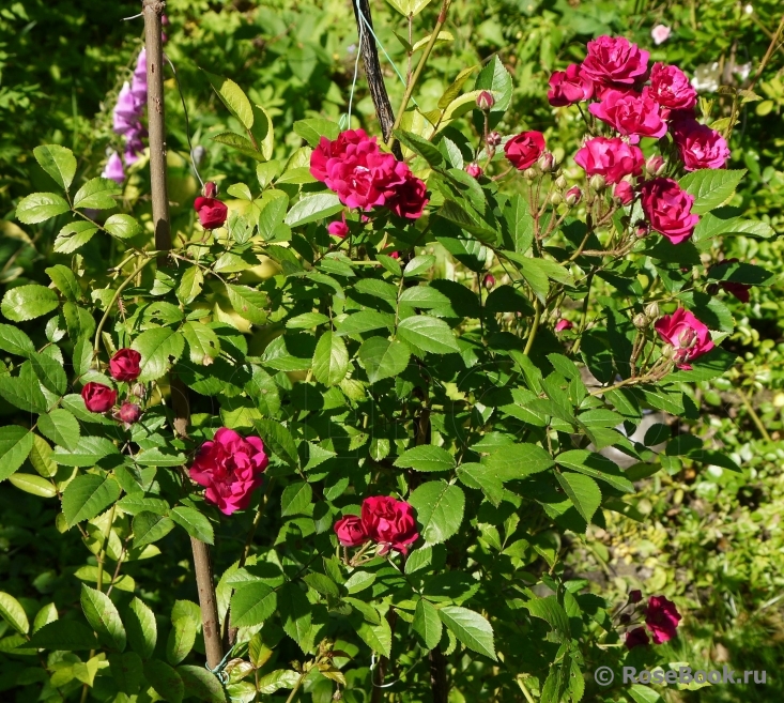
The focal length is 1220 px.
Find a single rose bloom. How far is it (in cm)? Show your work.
Location: (230, 469)
Edge pixels: (220, 510), (237, 434)
Size in pixels = √((237 − 220)² + (510 − 434)²) = 78 px
True size ≈ 5.1 cm
Distance = focal length × true size ÷ size in pixels = 1220 × 5.1 ÷ 78 = 79.8 cm
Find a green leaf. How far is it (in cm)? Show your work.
Location: (64, 637)
Edge pixels: (30, 639), (94, 636)
Size in pixels = √((94 − 30)² + (639 − 636)²) = 64 px
True size ≈ 4.6 cm
Distance = focal length × true size ÷ size in pixels = 1220 × 4.6 ÷ 64 = 87.7 cm
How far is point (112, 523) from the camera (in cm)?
101.6
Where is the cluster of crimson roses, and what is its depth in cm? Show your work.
Location: (108, 395)
Edge pixels: (105, 412), (131, 349)
Size in pixels = √((131 − 105)² + (412 − 349)²) = 68 px
True size ≈ 4.4 cm
Distance = focal length × true size ÷ size in pixels = 1220 × 4.4 ÷ 68 = 78.9 cm
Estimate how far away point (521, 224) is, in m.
0.820
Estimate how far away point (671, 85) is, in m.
0.851
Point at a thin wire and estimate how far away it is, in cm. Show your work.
Location: (186, 119)
Edge pixels: (165, 54), (202, 187)
Size in pixels = √((202 − 165)² + (187 − 54)²) = 138 px
True size ≈ 10.8 cm
Distance = focal length × true size ÷ size in pixels = 1220 × 10.8 ÷ 138 = 95.5 cm
